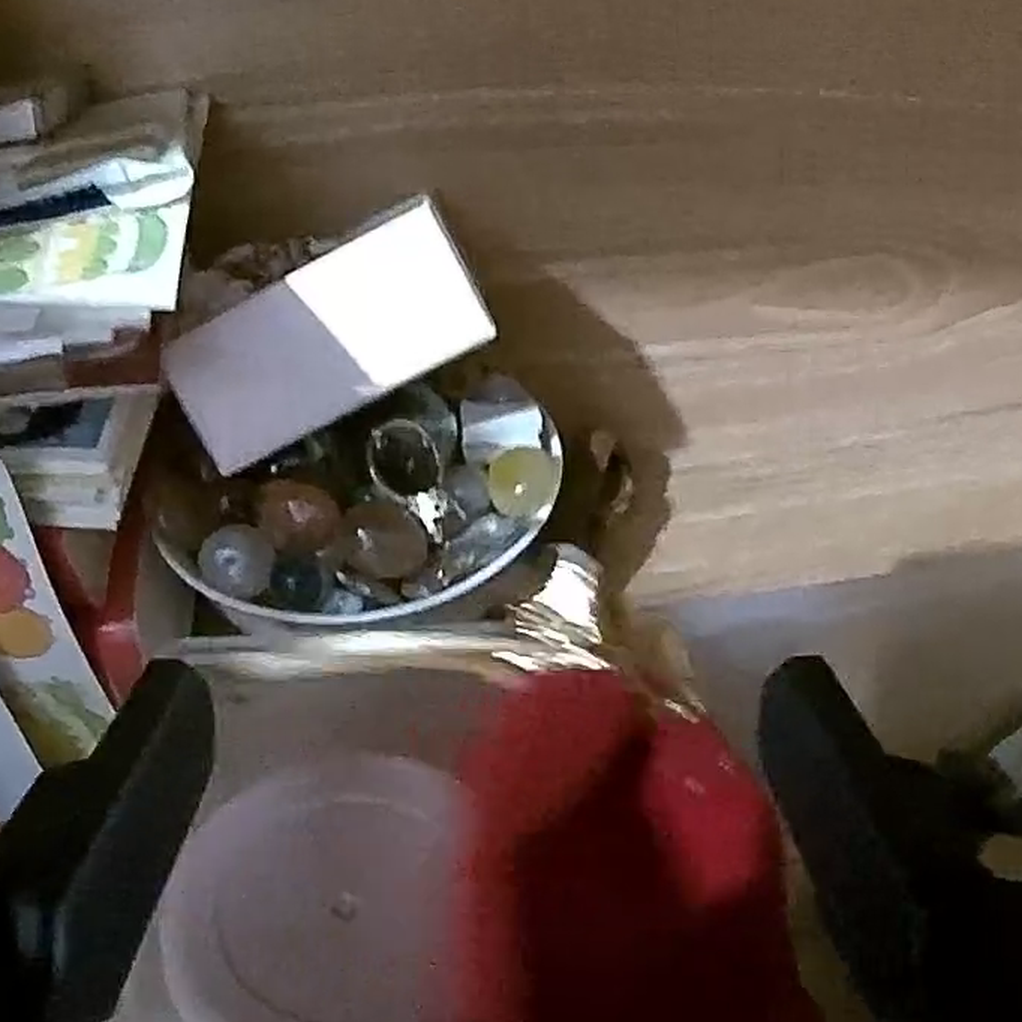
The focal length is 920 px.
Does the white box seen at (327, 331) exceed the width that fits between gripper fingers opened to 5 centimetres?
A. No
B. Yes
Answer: A
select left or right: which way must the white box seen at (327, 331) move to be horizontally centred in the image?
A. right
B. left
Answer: A
